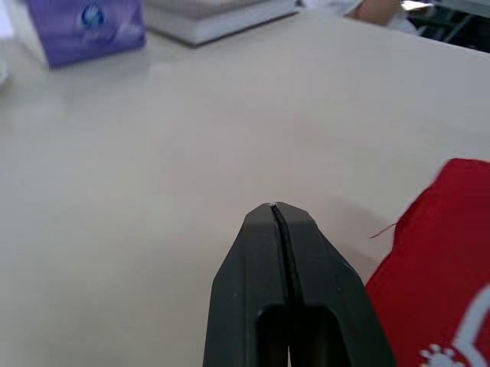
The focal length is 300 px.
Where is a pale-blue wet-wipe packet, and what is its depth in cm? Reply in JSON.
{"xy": [75, 30], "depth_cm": 31.5}
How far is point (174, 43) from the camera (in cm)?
38.9
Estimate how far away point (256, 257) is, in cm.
6.6
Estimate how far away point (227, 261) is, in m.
0.069
